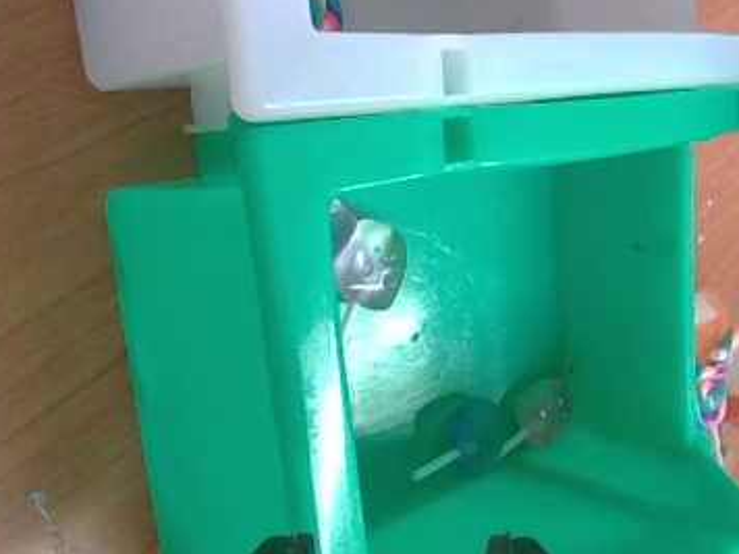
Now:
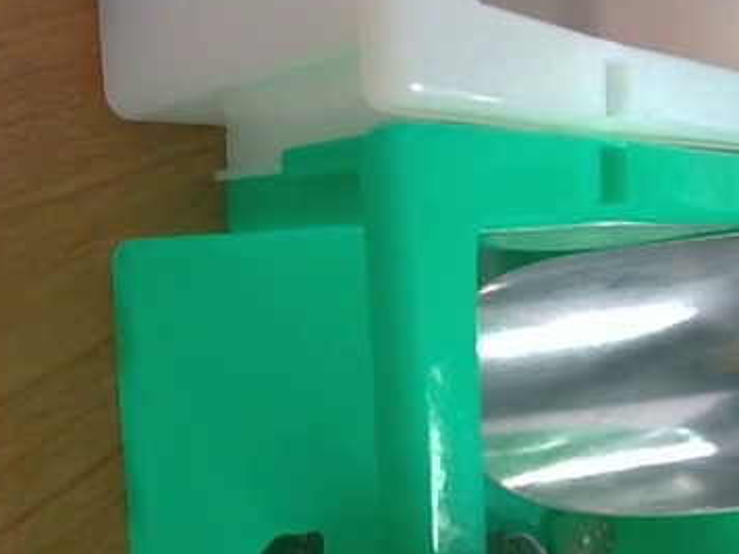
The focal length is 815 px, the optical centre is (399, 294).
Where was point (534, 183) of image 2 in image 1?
[381, 156]
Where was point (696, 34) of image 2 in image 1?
out of view
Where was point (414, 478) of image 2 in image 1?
[291, 374]
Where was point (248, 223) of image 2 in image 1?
[212, 168]
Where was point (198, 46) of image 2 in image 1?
[146, 41]
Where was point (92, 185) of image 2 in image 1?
[83, 146]
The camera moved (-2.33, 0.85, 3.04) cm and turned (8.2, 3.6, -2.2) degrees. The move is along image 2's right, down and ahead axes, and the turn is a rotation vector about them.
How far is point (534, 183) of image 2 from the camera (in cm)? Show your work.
In image 1: (381, 156)
Lens distortion: small
Without the rotation = (381, 156) rotated by (-8.2, -3.6, 2.2) degrees = (333, 272)
Disparity in x = 333 - 534 = -201 px
Pixels from centre = 333 - 399 = -66 px
Depth = (focal length * move right - pixels from centre * move ahead) / disparity = (815 * (-2.33) - (-66) * 3.04) / (-201) = (-1898.95 - (-200.64)) / (-201) = -1698.31 / (-201) = 8.4 cm
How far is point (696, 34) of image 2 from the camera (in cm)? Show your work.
In image 1: out of view, so can't triangulate
Estimated depth ≈ 21.1 cm
